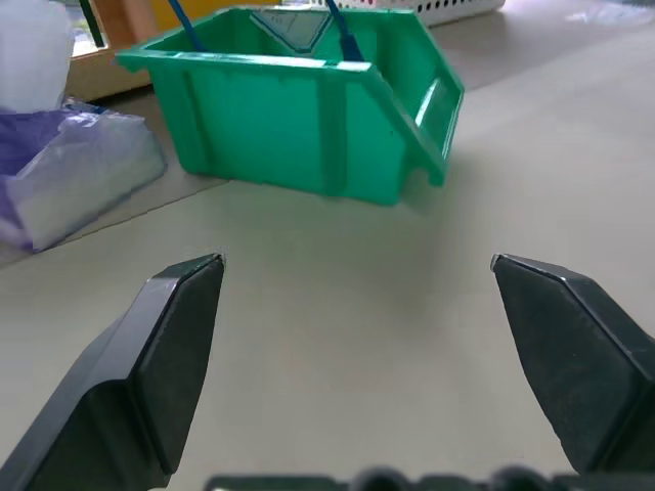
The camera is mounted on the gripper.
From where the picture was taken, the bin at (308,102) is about 7.9 in away.
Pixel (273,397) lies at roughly 5.8 in from the camera.
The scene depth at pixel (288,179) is 9.6 in.
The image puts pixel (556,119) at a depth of 12.1 in.
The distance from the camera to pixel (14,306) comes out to 7.1 in.
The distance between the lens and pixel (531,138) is 11.3 in.
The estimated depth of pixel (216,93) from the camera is 8.5 in.
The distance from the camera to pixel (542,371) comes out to 3.2 in.
